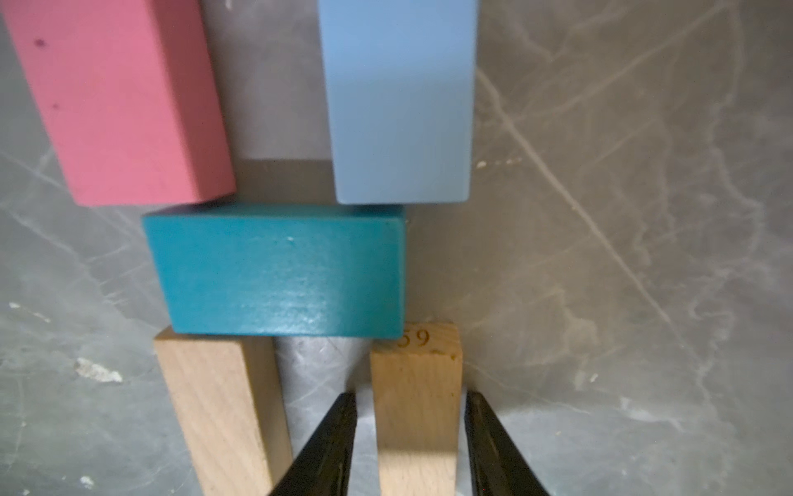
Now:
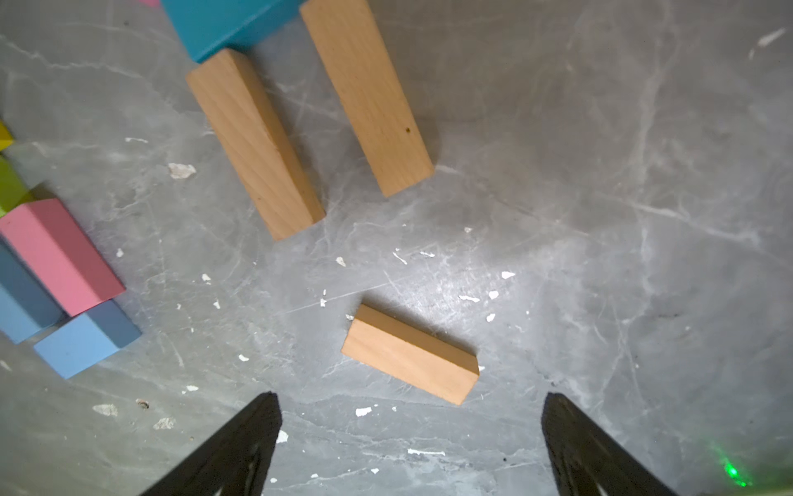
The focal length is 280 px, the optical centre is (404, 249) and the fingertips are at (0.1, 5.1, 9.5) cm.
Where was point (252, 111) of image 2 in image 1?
[247, 414]
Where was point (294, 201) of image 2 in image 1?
out of view
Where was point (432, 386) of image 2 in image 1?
out of view
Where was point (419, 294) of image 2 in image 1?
out of view
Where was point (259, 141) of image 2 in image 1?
[242, 443]
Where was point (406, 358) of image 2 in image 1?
out of view
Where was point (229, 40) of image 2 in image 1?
[246, 334]
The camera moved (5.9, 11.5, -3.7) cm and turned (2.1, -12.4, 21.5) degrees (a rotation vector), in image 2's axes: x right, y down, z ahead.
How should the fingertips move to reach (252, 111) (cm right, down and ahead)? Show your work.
In image 1: (247, 414)
Lens distortion: small
Corrected for the turn = (247, 414) rotated by (-2.1, 12.4, -21.5) degrees = (382, 450)
Parallax in y = 450 - 111 = 339 px
Pixels from centre = 450 - 249 = 201 px
Depth = (focal length * move down - pixels from centre * move ahead) / parallax = (280 * 11.5 - 201 * (-3.7)) / 339 = (3220 - (-743.7)) / 339 = 3963.7 / 339 = 11.7 cm
Right of the camera ~ -6.4 cm
Down from the camera ~ -5.4 cm
Offset = (right, down, depth) - fingertips = (-6.4, -5.4, 11.7) - (0.1, 5.1, 9.5) = (-6.5, -10.5, 2.2) cm
Between the fingers? no
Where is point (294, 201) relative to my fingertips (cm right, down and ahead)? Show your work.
In image 1: out of view, so can't triangulate
Depth by eye ~ 13.4 cm
Right of the camera ~ -5.3 cm
Down from the camera ~ -2.1 cm
Offset = (right, down, depth) - fingertips = (-5.3, -2.1, 13.4) - (0.1, 5.1, 9.5) = (-5.4, -7.2, 3.9) cm
Between the fingers? no
